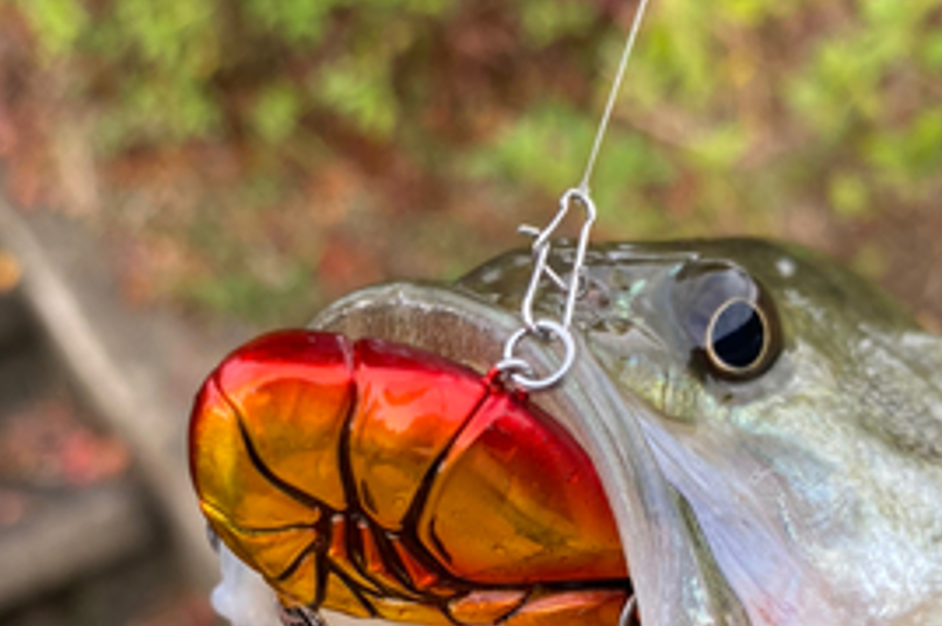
To pick up the red crankbait lure at (x=404, y=491), how wide is it across in centimetres? Number only. Answer: 2.0
How far is the red crankbait lure at (x=404, y=491) from where the picture was taken in centimetres? Number only. Answer: 12.4
